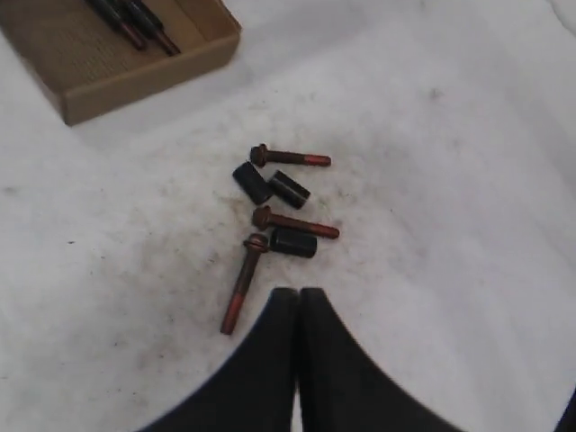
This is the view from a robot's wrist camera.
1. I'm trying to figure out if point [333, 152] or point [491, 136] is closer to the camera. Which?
point [333, 152]
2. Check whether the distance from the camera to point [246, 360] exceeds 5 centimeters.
yes
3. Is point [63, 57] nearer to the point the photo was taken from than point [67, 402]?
no
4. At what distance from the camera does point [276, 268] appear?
33.2 centimeters
